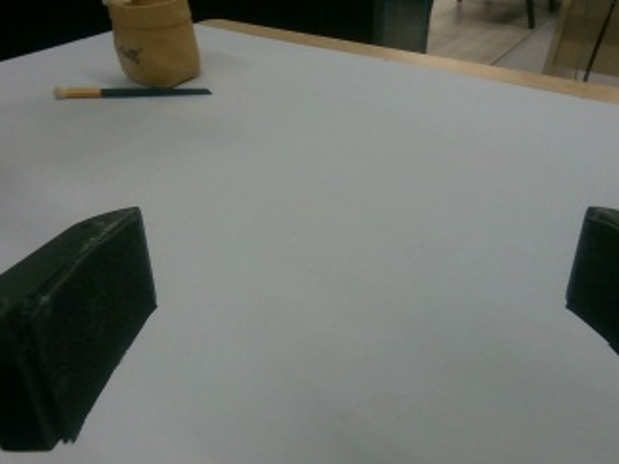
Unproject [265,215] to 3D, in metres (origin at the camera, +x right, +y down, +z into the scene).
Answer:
(-0.026, -0.010, 0.263)

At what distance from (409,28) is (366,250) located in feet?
6.164

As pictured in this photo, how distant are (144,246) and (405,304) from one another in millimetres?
143

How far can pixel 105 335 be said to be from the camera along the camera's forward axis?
2.93 inches

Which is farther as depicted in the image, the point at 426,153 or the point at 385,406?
the point at 426,153

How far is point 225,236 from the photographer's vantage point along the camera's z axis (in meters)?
0.250

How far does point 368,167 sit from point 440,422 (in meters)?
0.184

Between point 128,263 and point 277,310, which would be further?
point 277,310

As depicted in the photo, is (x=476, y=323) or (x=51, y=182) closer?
(x=476, y=323)

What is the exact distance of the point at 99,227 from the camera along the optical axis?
0.079 meters

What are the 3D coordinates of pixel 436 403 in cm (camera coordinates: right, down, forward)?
(5.0, 6.8, 16.3)

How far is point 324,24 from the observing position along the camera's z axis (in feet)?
4.843

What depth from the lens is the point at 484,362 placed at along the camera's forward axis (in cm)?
17.4

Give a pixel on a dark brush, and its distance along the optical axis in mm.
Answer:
(128, 93), 419 mm

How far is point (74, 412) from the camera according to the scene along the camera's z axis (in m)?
0.066

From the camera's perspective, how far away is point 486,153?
0.992 ft

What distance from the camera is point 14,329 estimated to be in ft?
0.187

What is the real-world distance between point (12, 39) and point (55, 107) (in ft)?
2.833
